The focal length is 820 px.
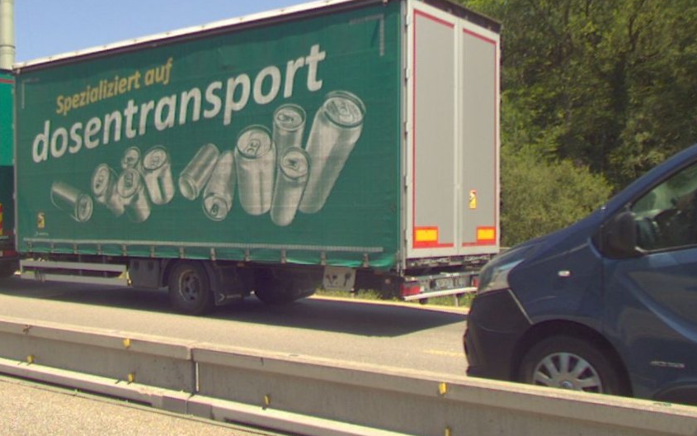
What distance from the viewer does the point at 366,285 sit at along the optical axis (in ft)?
35.5

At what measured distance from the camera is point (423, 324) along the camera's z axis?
11235 mm

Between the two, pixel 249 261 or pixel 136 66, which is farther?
pixel 136 66

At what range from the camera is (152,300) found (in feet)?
45.3

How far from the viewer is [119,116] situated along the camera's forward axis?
1219 cm

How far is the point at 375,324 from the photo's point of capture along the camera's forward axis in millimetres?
11235

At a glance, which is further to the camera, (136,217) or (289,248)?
(136,217)

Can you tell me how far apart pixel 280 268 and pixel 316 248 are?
936mm

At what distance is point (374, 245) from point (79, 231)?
5.52 metres

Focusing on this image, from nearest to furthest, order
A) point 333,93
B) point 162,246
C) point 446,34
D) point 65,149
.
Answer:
point 446,34
point 333,93
point 162,246
point 65,149

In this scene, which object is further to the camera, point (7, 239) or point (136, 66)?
point (7, 239)

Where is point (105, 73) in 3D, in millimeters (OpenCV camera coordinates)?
(-3763, -2174, 12346)

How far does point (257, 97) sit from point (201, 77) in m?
1.06

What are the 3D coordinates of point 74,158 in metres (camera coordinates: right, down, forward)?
(-4.41, -0.92, 12.80)

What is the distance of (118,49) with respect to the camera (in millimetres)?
12113

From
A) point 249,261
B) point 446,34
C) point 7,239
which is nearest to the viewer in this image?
point 446,34

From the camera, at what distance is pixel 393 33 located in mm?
9600

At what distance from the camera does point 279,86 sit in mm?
10473

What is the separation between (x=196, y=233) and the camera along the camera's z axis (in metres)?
11.3

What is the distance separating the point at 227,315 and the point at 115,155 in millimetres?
2916

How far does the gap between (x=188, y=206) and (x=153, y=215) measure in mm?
731

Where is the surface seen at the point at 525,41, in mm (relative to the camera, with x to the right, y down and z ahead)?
(1979, -1953, 9684)

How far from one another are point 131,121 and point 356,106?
3.97 metres
